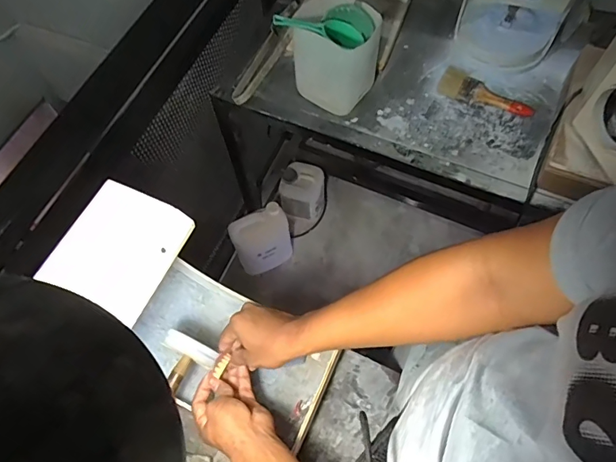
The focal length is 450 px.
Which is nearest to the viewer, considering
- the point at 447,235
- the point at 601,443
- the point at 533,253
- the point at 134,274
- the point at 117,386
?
the point at 117,386

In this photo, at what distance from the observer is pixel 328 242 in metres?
1.630

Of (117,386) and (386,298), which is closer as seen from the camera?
(117,386)

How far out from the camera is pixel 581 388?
10.00 inches

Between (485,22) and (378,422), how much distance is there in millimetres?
854

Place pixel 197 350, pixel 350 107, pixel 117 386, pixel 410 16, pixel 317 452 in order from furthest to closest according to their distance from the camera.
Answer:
pixel 410 16 > pixel 350 107 > pixel 317 452 > pixel 197 350 > pixel 117 386

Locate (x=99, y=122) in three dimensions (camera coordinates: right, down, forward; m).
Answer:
(-0.424, -0.221, 0.903)

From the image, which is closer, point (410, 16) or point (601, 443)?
point (601, 443)

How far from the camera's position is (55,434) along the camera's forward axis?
0.459ft

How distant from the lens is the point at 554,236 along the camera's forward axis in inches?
13.75

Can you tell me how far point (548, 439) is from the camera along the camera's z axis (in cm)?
28.1

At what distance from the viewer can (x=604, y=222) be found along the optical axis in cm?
31.5

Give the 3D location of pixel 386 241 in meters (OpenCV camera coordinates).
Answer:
(0.271, 0.036, 1.539)

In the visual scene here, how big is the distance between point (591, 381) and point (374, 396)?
48.0 centimetres

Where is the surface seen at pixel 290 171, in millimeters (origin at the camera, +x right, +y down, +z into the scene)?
(-58, -196, 1480)

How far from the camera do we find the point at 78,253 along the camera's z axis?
45.1 cm

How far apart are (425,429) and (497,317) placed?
0.411ft

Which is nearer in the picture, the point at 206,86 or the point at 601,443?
the point at 601,443

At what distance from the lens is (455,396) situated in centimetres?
35.9

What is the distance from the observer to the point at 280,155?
4.794 ft

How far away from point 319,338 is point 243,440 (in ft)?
0.474

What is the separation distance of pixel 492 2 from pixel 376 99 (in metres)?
0.307

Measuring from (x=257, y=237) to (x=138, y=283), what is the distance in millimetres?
907
